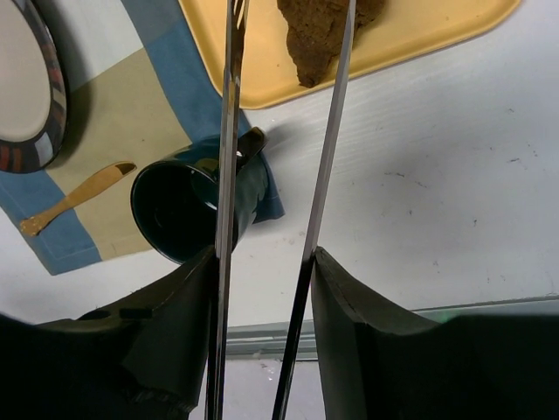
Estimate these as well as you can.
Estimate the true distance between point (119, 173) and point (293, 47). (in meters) 0.227 m
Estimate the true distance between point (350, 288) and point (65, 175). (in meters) 0.388 m
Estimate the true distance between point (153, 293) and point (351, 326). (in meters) 0.054 m
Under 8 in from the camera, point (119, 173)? No
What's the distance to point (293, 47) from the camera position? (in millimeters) 230 mm
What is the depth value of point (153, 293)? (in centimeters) 9.1 cm
